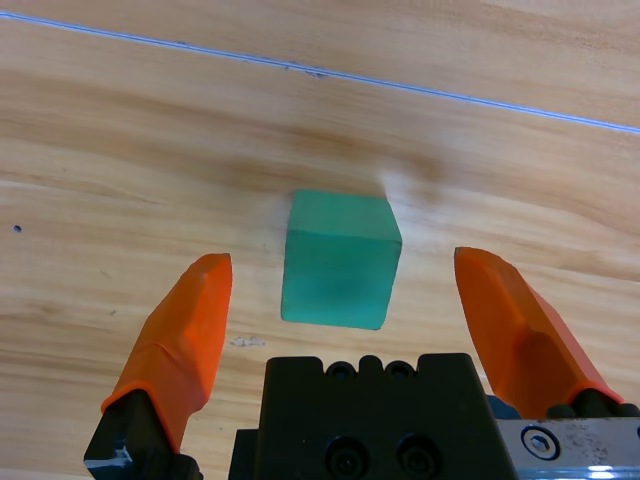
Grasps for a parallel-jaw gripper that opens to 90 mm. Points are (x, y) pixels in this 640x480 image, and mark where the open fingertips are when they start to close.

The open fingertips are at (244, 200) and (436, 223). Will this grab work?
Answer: Yes

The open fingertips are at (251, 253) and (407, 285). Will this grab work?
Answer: Yes

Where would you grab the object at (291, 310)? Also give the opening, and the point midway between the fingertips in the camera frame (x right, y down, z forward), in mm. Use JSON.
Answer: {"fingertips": [[262, 237], [408, 253]], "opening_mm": 63, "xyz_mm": [7, 1, 170]}

